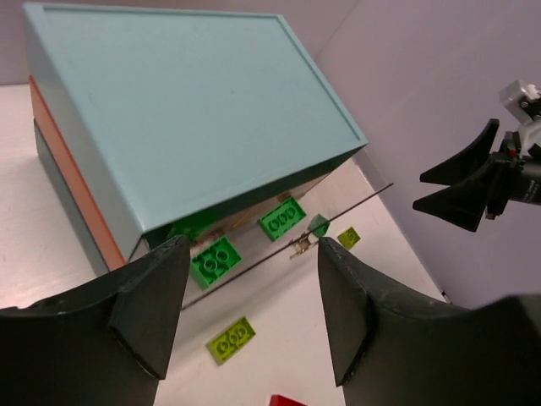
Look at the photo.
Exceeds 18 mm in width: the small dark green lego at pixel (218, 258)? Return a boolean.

True

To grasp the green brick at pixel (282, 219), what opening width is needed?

30 mm.

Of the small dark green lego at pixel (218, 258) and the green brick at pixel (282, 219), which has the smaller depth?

The small dark green lego.

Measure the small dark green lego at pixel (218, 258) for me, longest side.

51 mm.

